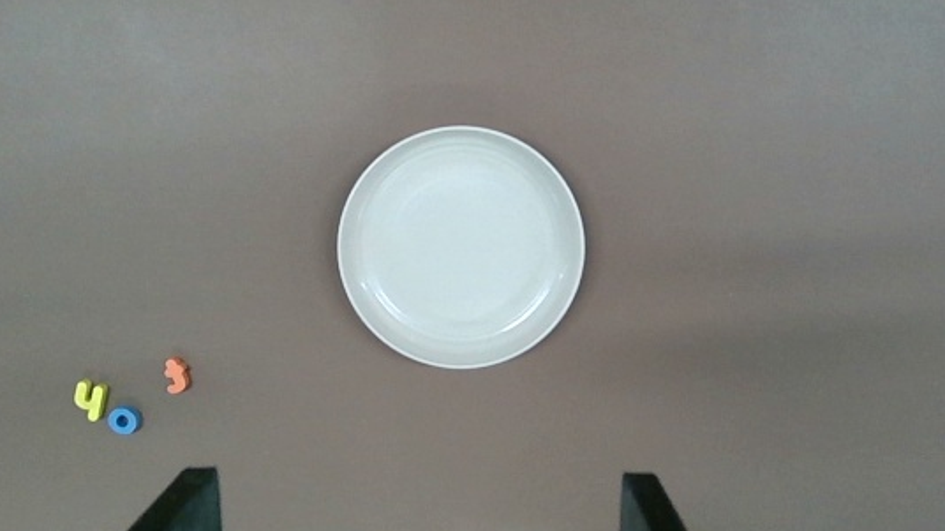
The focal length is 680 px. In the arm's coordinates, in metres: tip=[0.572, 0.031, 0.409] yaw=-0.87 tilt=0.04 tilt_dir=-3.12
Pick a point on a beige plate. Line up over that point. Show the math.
Beige plate: at (462, 246)
Going straight down, the gripper lands at: (465, 239)
Gap right in the picture: about -0.002 m
Gap up in the picture: about -0.005 m
Picture right, in the arm's axes = (cos(yaw), sin(yaw)) = (cos(-0.87), sin(-0.87)) = (0.645, -0.764)
Picture up, in the arm's axes = (-sin(yaw), cos(yaw)) = (0.764, 0.645)
Move = gap right * picture right + gap up * picture up = -0.002 * (0.645, -0.764) + (-0.005) * (0.764, 0.645) = (-0.005, -0.002) m
New position = tip + move = (0.572, 0.031) + (-0.005, -0.002) = (0.567, 0.029) m
Distance to move = sqrt((-0.005)^2 + (-0.002)^2) = 0.005 m
Lined up before the move (within 0.02 m)? 0.005 < 0.02, so yes
